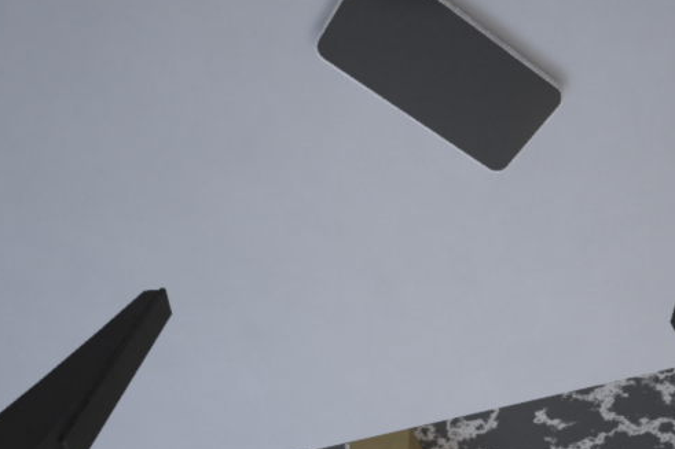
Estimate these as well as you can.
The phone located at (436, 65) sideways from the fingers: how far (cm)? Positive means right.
+0.7

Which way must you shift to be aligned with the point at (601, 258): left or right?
right

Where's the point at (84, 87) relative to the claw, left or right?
left

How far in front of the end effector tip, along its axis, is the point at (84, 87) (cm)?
24.8

